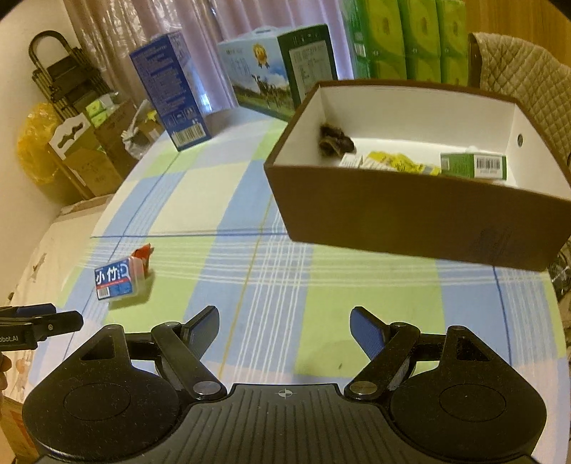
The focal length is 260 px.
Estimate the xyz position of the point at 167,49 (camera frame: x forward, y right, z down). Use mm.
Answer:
(392, -235, -399)

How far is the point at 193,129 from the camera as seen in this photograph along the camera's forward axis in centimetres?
55.3

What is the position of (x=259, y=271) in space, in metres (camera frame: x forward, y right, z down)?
(0.324, -0.030, 0.030)

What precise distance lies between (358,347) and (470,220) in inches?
6.45

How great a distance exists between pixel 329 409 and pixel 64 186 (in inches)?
69.52

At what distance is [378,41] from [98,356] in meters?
0.527

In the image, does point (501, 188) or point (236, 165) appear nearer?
point (501, 188)

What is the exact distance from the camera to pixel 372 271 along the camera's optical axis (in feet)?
0.939

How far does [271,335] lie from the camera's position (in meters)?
0.270

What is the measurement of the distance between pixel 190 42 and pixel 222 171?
1.301 meters

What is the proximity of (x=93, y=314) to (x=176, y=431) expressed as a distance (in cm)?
42.4

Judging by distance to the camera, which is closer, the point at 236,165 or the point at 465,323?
the point at 465,323

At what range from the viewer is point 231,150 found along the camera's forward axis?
1.716ft

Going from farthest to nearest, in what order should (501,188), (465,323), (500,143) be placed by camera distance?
(500,143), (465,323), (501,188)

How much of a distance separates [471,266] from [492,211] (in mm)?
89

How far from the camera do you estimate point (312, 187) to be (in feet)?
0.819

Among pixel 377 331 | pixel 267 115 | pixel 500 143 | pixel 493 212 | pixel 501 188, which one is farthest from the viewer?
pixel 267 115

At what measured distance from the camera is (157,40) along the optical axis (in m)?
0.368

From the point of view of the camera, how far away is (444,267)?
26.3 centimetres

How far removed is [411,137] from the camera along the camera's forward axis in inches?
15.70

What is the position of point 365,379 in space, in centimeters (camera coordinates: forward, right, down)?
(6.1, 2.1, 3.4)

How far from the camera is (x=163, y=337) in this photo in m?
0.083
